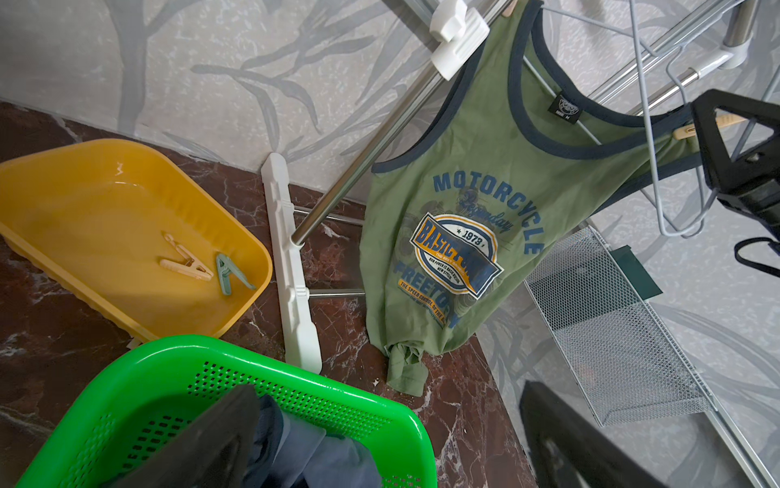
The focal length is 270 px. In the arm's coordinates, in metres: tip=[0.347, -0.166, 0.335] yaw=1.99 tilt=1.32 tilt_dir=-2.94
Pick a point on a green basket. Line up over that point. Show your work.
Green basket: pixel (158, 387)
Where the gripper would land: (177, 482)
Offset right in the image ≈ -0.054 m
Offset up in the image ≈ 0.061 m
Image right, in the arm's axes = (cos(yaw), sin(yaw)) = (cos(1.99), sin(1.99)) = (-0.407, 0.913)
Image up, in the arm's axes = (-sin(yaw), cos(yaw)) = (-0.913, -0.407)
Move = offset right · image right + offset up · image up = -0.054 · (-0.407, 0.913) + 0.061 · (-0.913, -0.407) = (-0.034, -0.074) m
New position = tip + move = (0.347, -0.166) + (-0.034, -0.074) = (0.313, -0.240) m
Distance to move = √((-0.034)² + (-0.074)²) = 0.081 m
Lined up already (within 0.02 m)? 0.081 ≥ 0.02, so no
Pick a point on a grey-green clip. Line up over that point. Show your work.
Grey-green clip: pixel (226, 266)
Where the gripper would land: (177, 482)
Offset right in the image ≈ -0.047 m, after correcting for the viewing angle (in raw pixels, the point is right of the landing spot)
Offset up in the image ≈ 0.217 m
Image right, in the arm's axes = (cos(yaw), sin(yaw)) = (cos(1.99), sin(1.99)) = (-0.407, 0.913)
Image up, in the arm's axes = (-sin(yaw), cos(yaw)) = (-0.913, -0.407)
Move = offset right · image right + offset up · image up = -0.047 · (-0.407, 0.913) + 0.217 · (-0.913, -0.407) = (-0.179, -0.131) m
New position = tip + move = (0.347, -0.166) + (-0.179, -0.131) = (0.168, -0.297) m
Distance to move = √((-0.179)² + (-0.131)²) = 0.222 m
Lined up already (within 0.02 m)? 0.222 ≥ 0.02, so no
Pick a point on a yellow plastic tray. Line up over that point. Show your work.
Yellow plastic tray: pixel (93, 200)
Where the gripper would land: (177, 482)
Offset right in the image ≈ -0.206 m
Offset up in the image ≈ 0.235 m
Image right, in the arm's axes = (cos(yaw), sin(yaw)) = (cos(1.99), sin(1.99)) = (-0.407, 0.913)
Image up, in the arm's axes = (-sin(yaw), cos(yaw)) = (-0.913, -0.407)
Move = offset right · image right + offset up · image up = -0.206 · (-0.407, 0.913) + 0.235 · (-0.913, -0.407) = (-0.131, -0.284) m
New position = tip + move = (0.347, -0.166) + (-0.131, -0.284) = (0.216, -0.450) m
Distance to move = √((-0.131)² + (-0.284)²) = 0.313 m
Lined up already (within 0.02 m)? 0.313 ≥ 0.02, so no
